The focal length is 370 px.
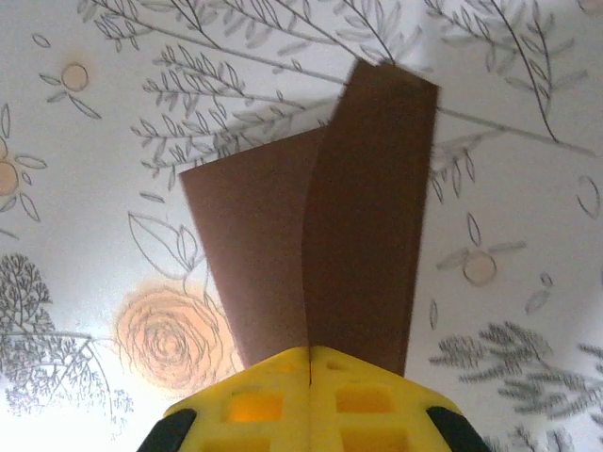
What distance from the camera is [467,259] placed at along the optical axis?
0.343ft

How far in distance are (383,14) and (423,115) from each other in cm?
2.9

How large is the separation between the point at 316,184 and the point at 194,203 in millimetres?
38

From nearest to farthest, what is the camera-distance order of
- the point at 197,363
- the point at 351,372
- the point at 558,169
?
1. the point at 351,372
2. the point at 558,169
3. the point at 197,363

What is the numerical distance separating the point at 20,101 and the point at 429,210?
0.423 feet

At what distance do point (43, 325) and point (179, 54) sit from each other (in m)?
0.10

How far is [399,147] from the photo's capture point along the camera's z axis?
101 millimetres

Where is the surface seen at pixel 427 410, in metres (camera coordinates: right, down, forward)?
(0.021, 0.031, 0.062)

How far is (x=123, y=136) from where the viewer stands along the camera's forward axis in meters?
0.11

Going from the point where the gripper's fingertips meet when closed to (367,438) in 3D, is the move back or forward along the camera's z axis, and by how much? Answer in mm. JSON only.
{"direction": "back", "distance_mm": 35}

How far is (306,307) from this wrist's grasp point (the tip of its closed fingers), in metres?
0.02

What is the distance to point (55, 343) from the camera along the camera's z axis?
12.6 cm

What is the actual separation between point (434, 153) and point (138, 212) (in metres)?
0.09

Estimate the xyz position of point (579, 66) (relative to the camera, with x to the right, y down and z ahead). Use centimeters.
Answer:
(7.1, -4.1, 9.4)

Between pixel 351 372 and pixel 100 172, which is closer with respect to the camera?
pixel 351 372

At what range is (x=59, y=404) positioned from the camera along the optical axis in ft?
0.42

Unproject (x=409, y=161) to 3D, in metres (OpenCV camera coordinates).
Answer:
(0.029, -0.018, 0.101)

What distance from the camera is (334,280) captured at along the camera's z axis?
108 mm

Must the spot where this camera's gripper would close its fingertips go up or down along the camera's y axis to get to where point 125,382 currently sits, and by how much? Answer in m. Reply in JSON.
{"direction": "down", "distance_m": 0.018}

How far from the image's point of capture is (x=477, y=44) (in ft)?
0.31

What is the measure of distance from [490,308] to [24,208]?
149 mm

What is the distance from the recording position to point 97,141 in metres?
0.11

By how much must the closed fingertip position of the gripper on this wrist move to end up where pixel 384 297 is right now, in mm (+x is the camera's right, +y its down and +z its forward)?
(22, -15, 15)

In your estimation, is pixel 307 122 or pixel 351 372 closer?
pixel 351 372

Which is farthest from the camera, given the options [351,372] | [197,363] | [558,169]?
[197,363]

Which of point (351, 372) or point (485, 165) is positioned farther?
point (485, 165)

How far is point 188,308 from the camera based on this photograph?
0.385 feet
